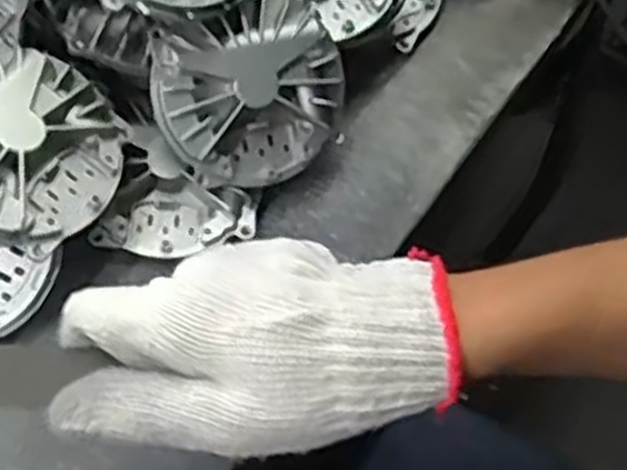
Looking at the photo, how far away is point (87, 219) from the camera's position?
1.419 ft

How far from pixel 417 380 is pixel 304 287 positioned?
0.055m

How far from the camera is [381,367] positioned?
1.104ft

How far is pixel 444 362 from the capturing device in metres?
0.345

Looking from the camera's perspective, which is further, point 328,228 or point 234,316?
point 328,228

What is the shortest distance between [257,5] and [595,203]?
4.892ft

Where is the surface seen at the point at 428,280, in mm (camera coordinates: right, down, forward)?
(46, 18, 366)

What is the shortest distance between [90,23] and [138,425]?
242 millimetres

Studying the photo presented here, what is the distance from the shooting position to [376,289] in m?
0.356

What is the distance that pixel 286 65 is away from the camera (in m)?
0.479

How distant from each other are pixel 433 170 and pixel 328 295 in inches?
8.75

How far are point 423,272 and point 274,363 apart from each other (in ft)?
0.267

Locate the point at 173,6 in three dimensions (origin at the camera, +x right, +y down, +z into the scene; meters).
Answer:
(-0.071, -0.117, 0.434)

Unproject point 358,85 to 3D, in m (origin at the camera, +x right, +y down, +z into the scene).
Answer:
(0.029, -0.098, 0.575)

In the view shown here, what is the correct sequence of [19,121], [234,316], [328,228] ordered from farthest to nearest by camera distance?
1. [328,228]
2. [19,121]
3. [234,316]

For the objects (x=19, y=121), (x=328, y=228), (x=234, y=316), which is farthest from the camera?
(x=328, y=228)

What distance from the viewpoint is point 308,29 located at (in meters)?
0.483

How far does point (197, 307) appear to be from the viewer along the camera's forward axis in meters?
0.332

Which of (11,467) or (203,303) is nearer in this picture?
(203,303)

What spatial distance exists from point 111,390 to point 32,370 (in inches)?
1.44

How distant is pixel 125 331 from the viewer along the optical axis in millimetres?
335

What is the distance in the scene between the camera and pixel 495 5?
62.0 centimetres
